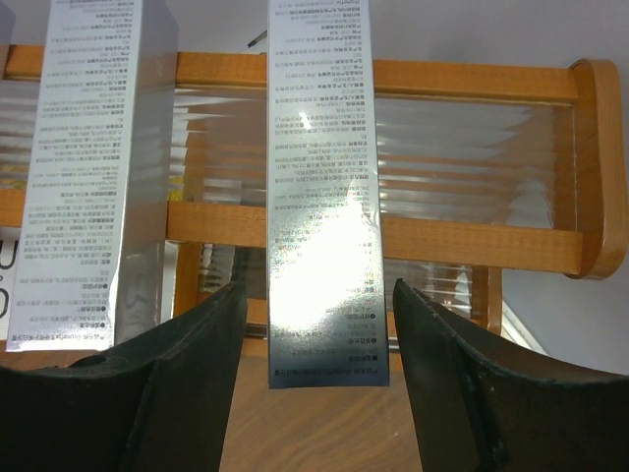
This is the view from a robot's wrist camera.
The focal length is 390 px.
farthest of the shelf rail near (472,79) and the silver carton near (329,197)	The shelf rail.
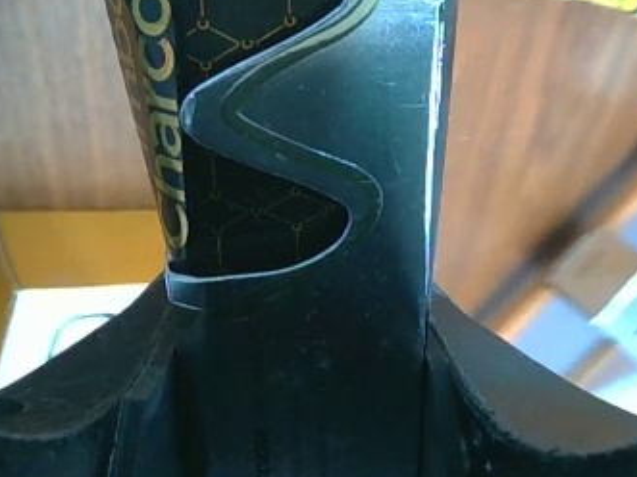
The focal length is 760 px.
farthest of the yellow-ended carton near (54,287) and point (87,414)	The yellow-ended carton near (54,287).
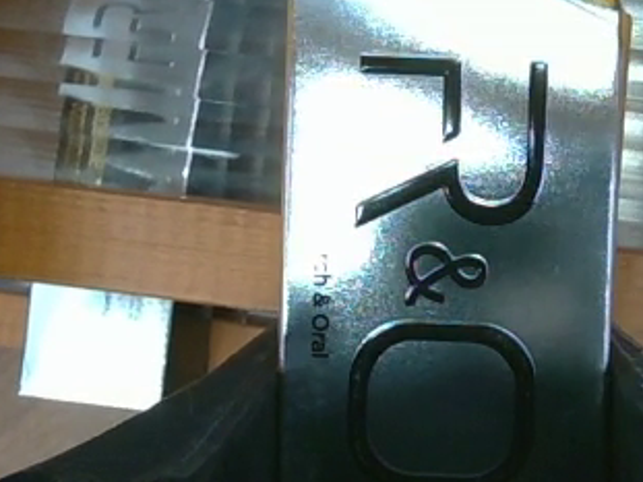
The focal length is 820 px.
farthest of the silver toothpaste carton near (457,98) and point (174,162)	Point (174,162).
